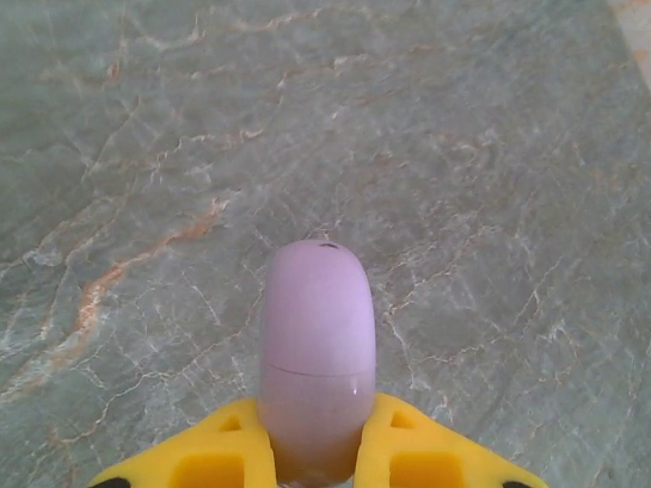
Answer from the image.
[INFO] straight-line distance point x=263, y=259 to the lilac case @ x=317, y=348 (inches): 6.7
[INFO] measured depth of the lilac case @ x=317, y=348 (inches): 2.9
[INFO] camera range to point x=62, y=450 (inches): 6.7
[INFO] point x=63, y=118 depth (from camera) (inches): 8.2
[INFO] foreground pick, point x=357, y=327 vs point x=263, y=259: point x=357, y=327
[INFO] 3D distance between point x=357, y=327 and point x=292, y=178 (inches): 7.7
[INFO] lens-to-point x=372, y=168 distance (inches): 11.8
